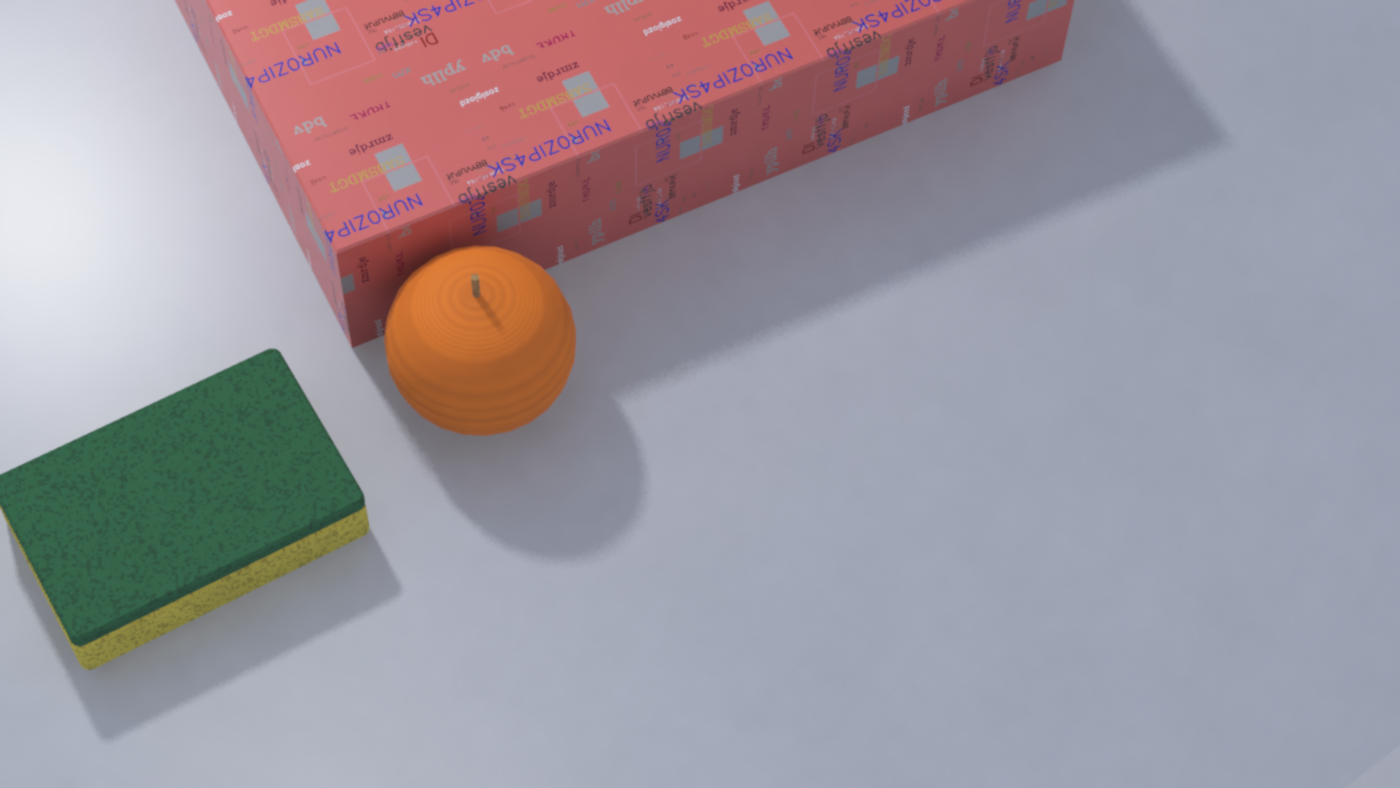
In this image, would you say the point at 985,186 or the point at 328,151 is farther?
the point at 985,186

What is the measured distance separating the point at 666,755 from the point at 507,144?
7.91 inches

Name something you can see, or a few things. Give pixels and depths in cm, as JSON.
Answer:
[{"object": "sponge", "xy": [181, 507], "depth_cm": 87.8}]

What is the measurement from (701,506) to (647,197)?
10.9 cm

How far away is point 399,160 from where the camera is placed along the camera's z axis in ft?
2.960

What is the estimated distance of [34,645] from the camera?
2.888 feet

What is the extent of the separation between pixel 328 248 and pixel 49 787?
0.613ft

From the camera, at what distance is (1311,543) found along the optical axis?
0.908 meters

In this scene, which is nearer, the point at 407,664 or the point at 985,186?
the point at 407,664

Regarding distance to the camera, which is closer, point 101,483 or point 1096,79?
point 101,483

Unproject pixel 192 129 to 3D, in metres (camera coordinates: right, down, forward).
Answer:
(-0.175, -0.091, 0.978)

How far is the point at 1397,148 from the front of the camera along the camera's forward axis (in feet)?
3.231

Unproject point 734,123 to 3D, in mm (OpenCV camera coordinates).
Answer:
(11, -89, 932)

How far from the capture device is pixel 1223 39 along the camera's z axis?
3.303 feet

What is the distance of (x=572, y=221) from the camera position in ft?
3.067

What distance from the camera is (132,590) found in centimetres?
86.4

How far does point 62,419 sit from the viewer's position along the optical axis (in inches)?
36.23

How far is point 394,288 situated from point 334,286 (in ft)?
0.063
